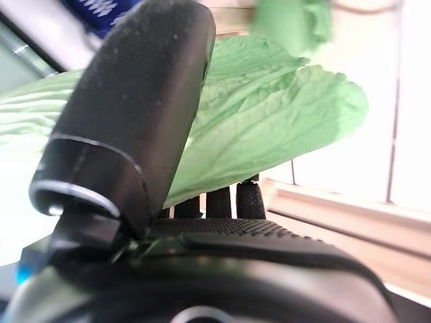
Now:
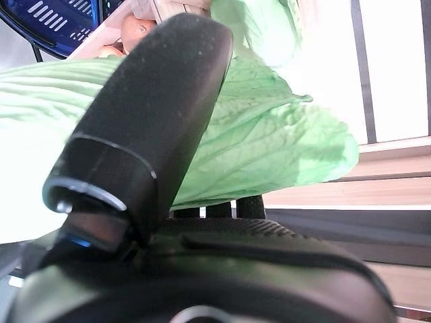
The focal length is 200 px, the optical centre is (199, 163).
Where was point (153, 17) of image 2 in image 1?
hidden
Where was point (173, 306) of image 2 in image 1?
on the gripper
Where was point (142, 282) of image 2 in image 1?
on the gripper
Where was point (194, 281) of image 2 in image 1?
on the gripper
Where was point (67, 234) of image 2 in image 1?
on the gripper
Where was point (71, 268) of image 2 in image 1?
on the gripper
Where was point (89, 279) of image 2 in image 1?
on the gripper
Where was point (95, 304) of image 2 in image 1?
on the gripper
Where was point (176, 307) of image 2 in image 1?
on the gripper
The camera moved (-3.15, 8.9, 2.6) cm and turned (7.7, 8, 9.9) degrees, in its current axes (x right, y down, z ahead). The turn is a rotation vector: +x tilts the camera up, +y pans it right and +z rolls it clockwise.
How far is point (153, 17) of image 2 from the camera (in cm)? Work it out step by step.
In image 1: hidden, so can't triangulate
Depth by eye ≈ 30.3 cm
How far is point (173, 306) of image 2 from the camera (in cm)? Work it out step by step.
In image 1: it moves with the camera, so can't triangulate
Depth by eye ≈ 4.2 cm
